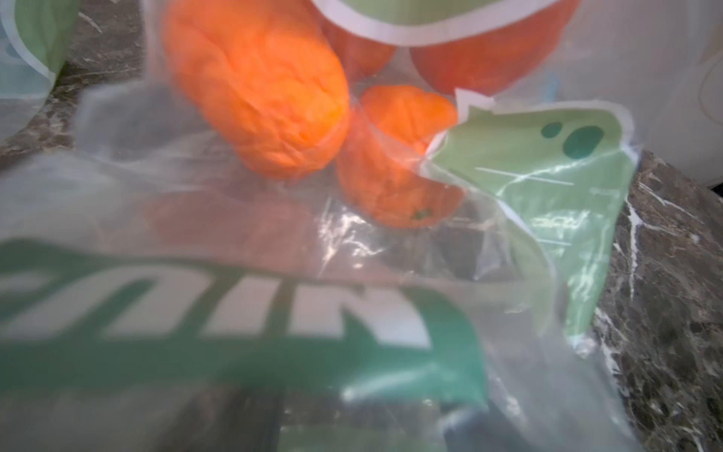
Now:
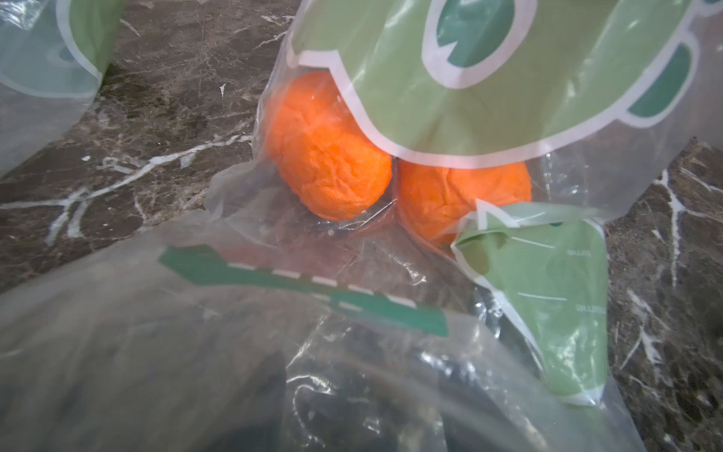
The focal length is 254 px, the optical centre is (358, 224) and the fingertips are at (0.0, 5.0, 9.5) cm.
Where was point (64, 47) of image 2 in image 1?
[9, 44]
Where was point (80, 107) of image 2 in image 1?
[28, 110]
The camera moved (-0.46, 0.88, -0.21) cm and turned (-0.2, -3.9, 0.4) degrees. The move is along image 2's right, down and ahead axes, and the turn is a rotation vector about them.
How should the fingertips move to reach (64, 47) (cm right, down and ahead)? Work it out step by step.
Same point in image 1: (9, 44)
Lens distortion: small
Without the rotation = (9, 44) rotated by (0.2, 3.9, -0.4) degrees = (53, 60)
Shift in y = 60 − 47 = 13 px
Pixels from centre = 60 − 224 = -164 px
Depth = (focal length × move down − pixels from centre × move ahead) ÷ shift = (254 × 0.88 − (-164) × (-0.21)) ÷ 13 = (223.52 − 34.44) ÷ 13 = 189.08 ÷ 13 = 14.5 cm
Right of the camera ≈ -16.9 cm
Down from the camera ≈ -9.5 cm
Offset = (right, down, depth) − fingertips = (-16.9, -9.5, 14.5) − (0.0, 5.0, 9.5) = (-16.9, -14.5, 5.0) cm
Between the fingers? no
